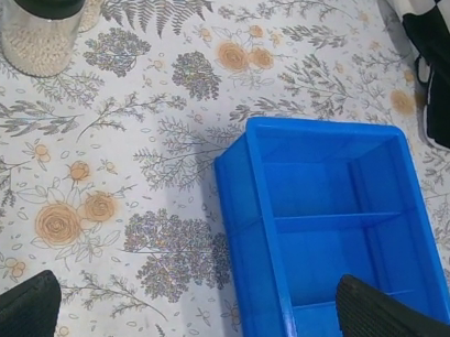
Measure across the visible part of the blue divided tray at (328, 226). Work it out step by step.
Real size ≈ 20.6 cm
Edge pixels: (238, 304), (441, 270)
Apparent size = √((441 - 238)² + (304 - 270)²) = 206 px
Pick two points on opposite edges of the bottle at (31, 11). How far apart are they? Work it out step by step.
Real size ≈ 6.2 cm
Edge pixels: (3, 9), (81, 16)
Apparent size = √((81 - 3)² + (16 - 9)²) = 78 px
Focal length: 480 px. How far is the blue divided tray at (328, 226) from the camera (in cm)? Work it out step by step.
Distance from the camera = focal length · real size / apparent size = 480 · 20.6 / 206 = 48.0 cm
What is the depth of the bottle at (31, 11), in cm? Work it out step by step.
Distance from the camera = focal length · real size / apparent size = 480 · 6.2 / 78 = 38.2 cm
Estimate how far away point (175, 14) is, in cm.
53.9
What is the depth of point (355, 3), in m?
0.68
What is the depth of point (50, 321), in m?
0.14
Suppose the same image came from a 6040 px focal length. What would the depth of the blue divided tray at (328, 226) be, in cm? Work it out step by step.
Distance from the camera = focal length · real size / apparent size = 6040 · 20.6 / 206 = 604.0 cm
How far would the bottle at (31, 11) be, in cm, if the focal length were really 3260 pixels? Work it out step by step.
Distance from the camera = focal length · real size / apparent size = 3260 · 6.2 / 78 = 259.1 cm
